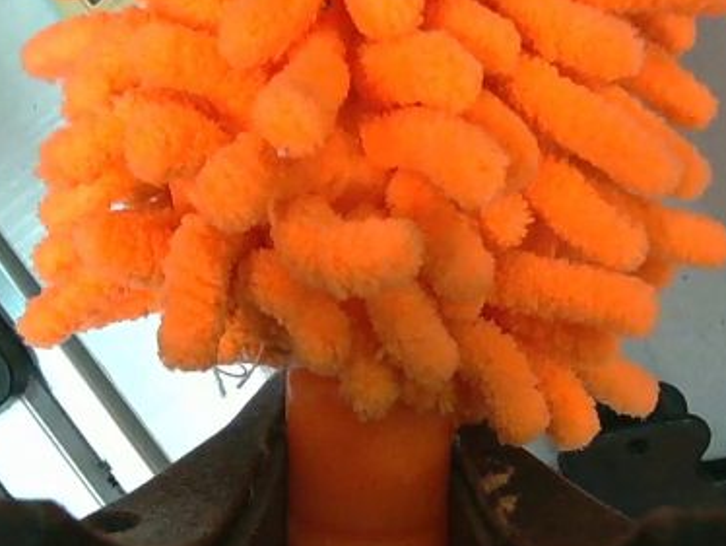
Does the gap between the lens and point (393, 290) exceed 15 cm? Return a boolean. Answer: False
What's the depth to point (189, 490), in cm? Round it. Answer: Around 9 cm
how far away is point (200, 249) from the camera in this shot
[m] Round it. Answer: Around 0.09 m
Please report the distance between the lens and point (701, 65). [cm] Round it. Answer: Around 19 cm
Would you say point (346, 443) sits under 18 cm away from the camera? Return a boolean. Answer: True
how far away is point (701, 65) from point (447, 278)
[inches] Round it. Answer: Around 5 in
